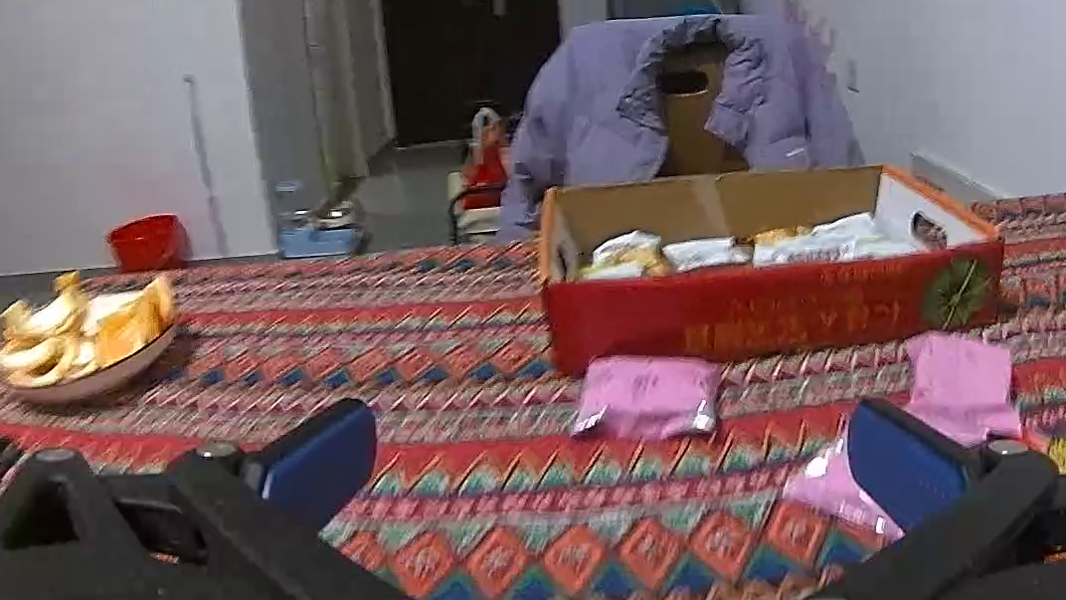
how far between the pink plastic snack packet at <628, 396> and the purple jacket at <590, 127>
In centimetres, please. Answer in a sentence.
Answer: The estimated distance from the purple jacket at <590, 127> to the pink plastic snack packet at <628, 396> is 95 centimetres.
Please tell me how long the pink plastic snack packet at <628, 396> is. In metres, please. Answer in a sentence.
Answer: Based on the photo, the length of the pink plastic snack packet at <628, 396> is estimated at 0.08 metres.
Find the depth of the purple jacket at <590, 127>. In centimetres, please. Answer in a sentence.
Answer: From where the picture was taken, the purple jacket at <590, 127> is about 134 centimetres away.
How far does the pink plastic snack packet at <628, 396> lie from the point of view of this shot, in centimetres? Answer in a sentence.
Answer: The pink plastic snack packet at <628, 396> appears at a camera distance of 43 centimetres.
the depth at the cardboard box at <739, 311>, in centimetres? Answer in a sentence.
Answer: In camera coordinates, the cardboard box at <739, 311> has a depth of 48 centimetres.
